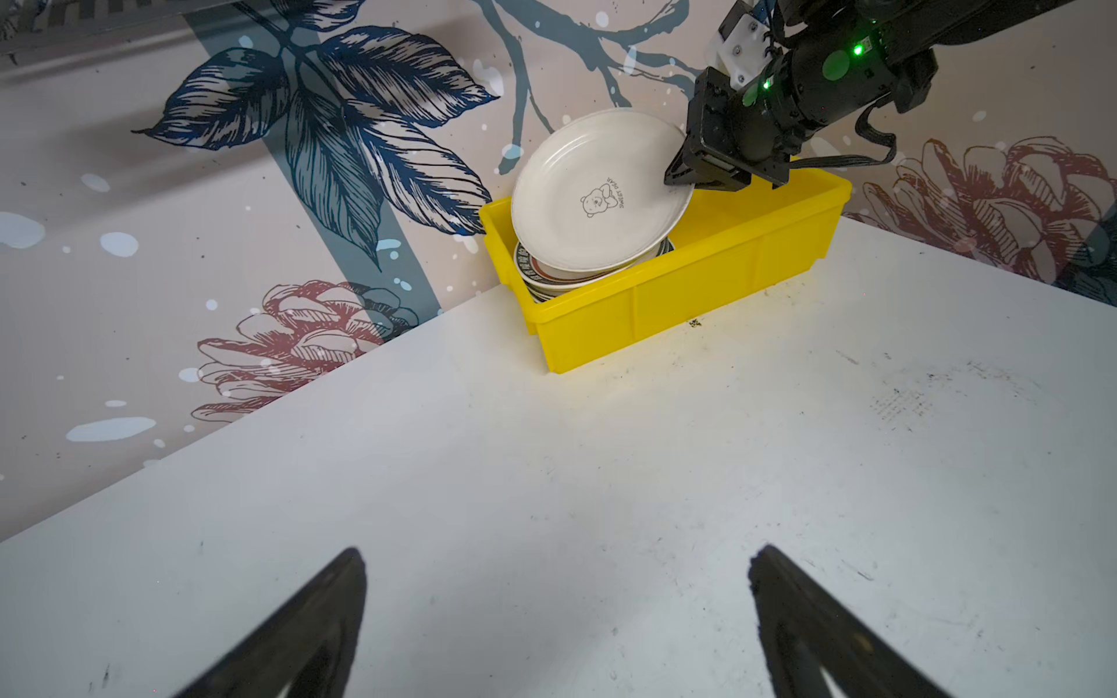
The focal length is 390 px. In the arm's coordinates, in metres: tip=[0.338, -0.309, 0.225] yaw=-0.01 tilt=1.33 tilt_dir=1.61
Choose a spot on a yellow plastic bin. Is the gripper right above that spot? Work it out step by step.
Yellow plastic bin: at (750, 236)
Spot straight below the gripper: below the picture
Error right in the picture: about 0.179 m
Error up in the picture: about 0.316 m
Picture right, in the arm's axes = (cos(yaw), sin(yaw)) = (cos(-0.01), sin(-0.01)) = (1.000, -0.010)
Picture up, in the arm's axes = (-sin(yaw), cos(yaw)) = (0.010, 1.000)
Move = error right * picture right + error up * picture up = 0.179 * (1.000, -0.010) + 0.316 * (0.010, 1.000) = (0.182, 0.314) m
Target = tip + move = (0.338, -0.309) + (0.182, 0.314) = (0.520, 0.005) m
Length of the move = sqrt(0.182^2 + 0.314^2) = 0.363 m
Lined up (within 0.02 m)? 0.363 >= 0.02, so no
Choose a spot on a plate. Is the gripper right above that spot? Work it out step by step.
Plate: at (595, 207)
Spot straight below the gripper: below the picture
Error right in the picture: about 0.033 m
Error up in the picture: about 0.387 m
Picture right, in the arm's axes = (cos(yaw), sin(yaw)) = (cos(-0.01), sin(-0.01)) = (1.000, -0.010)
Picture up, in the arm's axes = (-sin(yaw), cos(yaw)) = (0.010, 1.000)
Move = error right * picture right + error up * picture up = 0.033 * (1.000, -0.010) + 0.387 * (0.010, 1.000) = (0.037, 0.387) m
Target = tip + move = (0.338, -0.309) + (0.037, 0.387) = (0.375, 0.078) m
Length of the move = sqrt(0.037^2 + 0.387^2) = 0.389 m
Lined up (within 0.02 m)? 0.389 >= 0.02, so no
